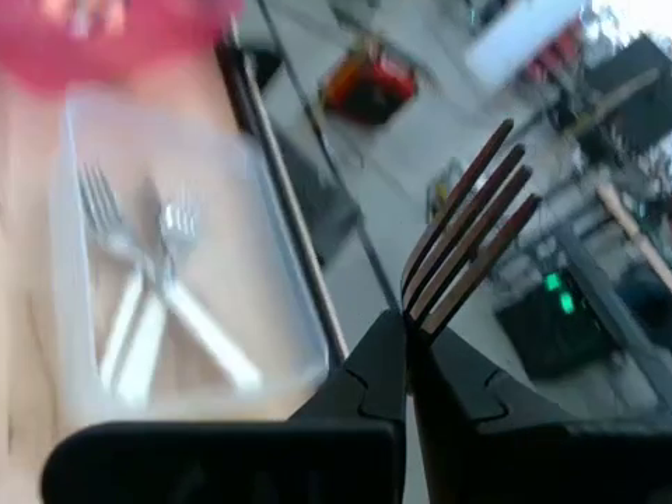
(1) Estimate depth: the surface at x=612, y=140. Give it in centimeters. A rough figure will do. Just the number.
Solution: 257
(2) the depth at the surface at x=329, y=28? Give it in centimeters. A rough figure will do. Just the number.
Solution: 341
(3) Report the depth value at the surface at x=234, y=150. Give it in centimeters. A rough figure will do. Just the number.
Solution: 34
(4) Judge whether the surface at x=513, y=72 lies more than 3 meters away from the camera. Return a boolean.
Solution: true
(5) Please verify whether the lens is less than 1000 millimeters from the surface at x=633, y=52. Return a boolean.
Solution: false
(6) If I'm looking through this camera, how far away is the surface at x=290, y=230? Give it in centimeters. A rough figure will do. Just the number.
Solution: 40
